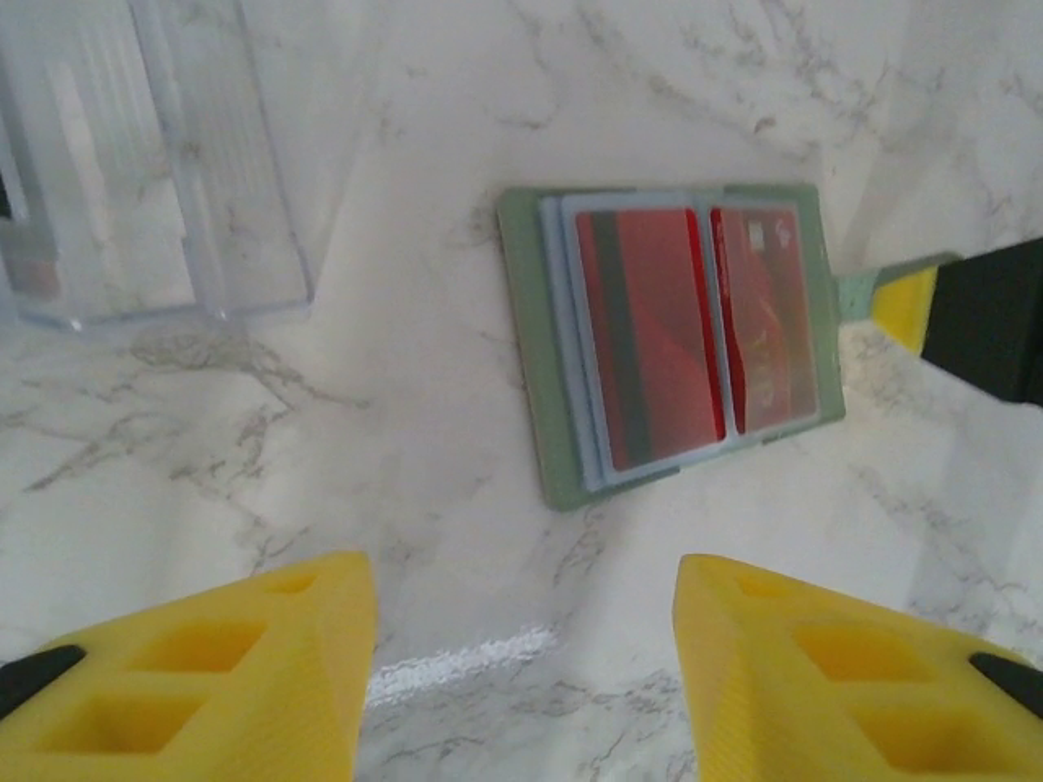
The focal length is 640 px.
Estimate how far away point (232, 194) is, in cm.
16.4
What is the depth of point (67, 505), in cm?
14.5
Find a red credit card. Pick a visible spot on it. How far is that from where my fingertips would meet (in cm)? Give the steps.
Where the fingertips would meet: pixel (525, 587), depth ≈ 9.5 cm
Red credit card: pixel (755, 240), depth ≈ 25.0 cm
Ahead = object depth - fingertip depth = 25.0 - 9.5 = 15.5 cm
Right of the fingertips ≈ 9.2 cm
Down from the fingertips ≈ -8.8 cm
Straight-line distance = √(ahead² + right² + down²) = √(15.5² + 9.2² + (-8.8)²) = 20.1 cm
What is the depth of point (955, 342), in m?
0.235
